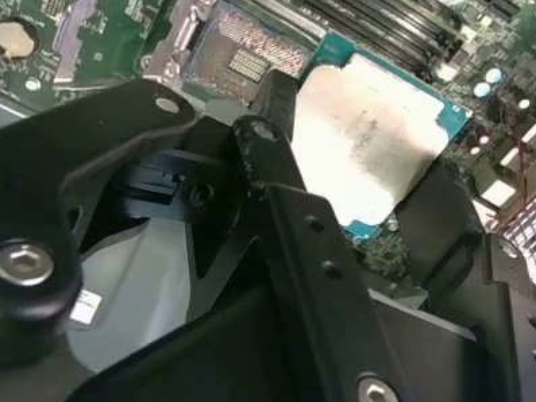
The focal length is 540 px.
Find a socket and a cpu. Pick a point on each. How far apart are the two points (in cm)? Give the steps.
Socket: at (247, 55), depth ≈ 28.5 cm
Cpu: at (366, 151), depth ≈ 14.6 cm
Difference across the image ≈ 7.6 cm
Depth difference = 28.5 - 14.6 = 13.9 cm
Total distance = √(difference across the image² + depth difference²) = √(7.6² + 13.9²) = 15.8 cm
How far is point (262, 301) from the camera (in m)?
0.08
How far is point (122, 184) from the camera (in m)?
0.10
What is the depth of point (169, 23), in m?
0.28
